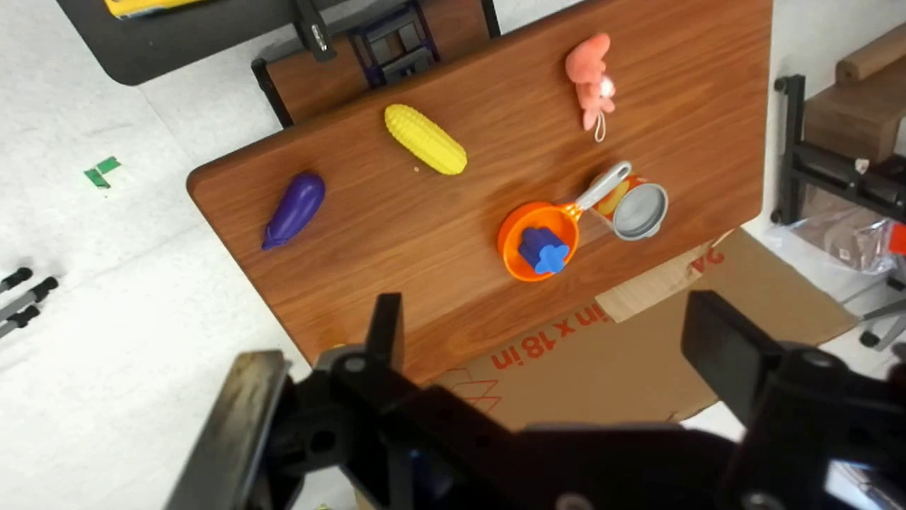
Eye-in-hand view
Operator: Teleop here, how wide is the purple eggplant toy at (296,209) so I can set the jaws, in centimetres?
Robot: 3.1 centimetres
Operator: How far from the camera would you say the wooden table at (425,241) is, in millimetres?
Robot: 545 millimetres
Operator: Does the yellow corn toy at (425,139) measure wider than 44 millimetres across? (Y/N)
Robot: N
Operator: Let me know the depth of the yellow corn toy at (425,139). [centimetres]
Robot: 45.0 centimetres
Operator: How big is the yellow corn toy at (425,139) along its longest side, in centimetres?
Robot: 8.7 centimetres
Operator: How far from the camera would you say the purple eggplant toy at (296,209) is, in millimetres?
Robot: 465 millimetres
